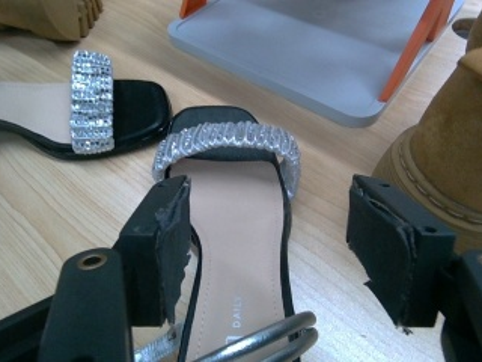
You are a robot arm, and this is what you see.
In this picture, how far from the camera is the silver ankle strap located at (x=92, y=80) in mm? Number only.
254
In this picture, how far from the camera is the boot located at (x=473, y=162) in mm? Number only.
155
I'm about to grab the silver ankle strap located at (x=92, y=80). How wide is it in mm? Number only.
29
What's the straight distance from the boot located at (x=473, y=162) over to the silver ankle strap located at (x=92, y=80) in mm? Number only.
257
